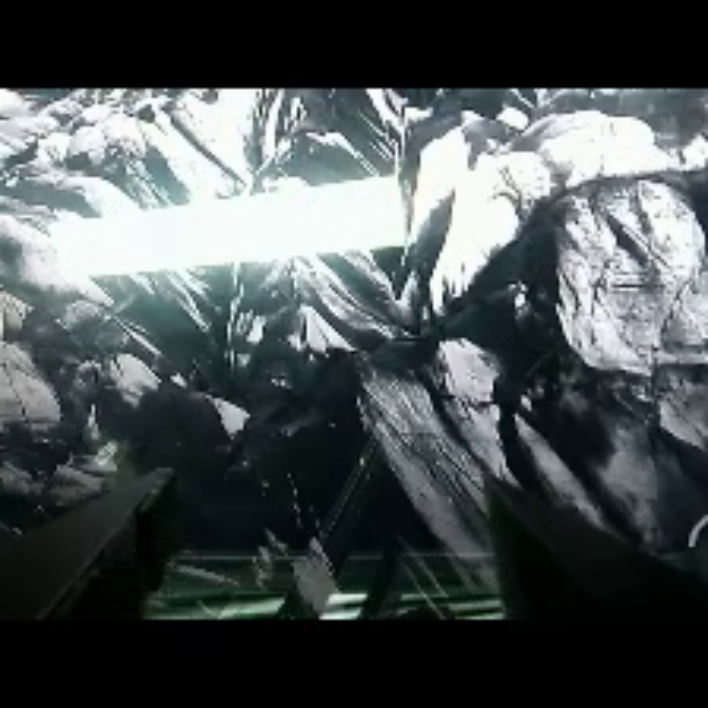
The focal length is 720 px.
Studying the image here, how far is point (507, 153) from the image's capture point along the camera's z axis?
28.9cm

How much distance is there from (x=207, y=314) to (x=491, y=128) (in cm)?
16.0

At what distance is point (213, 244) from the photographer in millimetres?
346

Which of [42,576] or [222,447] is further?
[222,447]

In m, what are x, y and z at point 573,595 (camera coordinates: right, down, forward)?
(0.043, 0.033, 0.119)

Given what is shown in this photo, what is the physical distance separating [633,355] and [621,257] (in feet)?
0.14

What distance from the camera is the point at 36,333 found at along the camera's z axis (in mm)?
399

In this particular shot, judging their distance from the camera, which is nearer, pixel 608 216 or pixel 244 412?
pixel 608 216

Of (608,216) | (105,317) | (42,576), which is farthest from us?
(105,317)

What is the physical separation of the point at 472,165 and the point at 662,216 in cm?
7.5

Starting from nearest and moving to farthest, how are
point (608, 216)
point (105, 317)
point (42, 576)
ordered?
point (42, 576) < point (608, 216) < point (105, 317)

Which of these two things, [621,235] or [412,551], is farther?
[412,551]

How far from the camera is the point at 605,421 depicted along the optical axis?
324mm

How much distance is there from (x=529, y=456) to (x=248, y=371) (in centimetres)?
14.5

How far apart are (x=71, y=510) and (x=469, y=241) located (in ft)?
0.96

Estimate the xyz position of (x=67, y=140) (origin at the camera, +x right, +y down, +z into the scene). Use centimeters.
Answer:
(-11.4, -12.0, 34.6)

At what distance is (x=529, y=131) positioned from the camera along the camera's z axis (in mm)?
282

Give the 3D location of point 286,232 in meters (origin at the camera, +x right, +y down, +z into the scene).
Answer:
(-0.010, -0.074, 0.333)

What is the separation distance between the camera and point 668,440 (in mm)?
319

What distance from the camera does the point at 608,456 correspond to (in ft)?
1.08

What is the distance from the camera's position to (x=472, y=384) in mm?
336

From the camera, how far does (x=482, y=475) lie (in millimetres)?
356

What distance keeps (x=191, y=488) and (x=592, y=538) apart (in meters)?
0.32
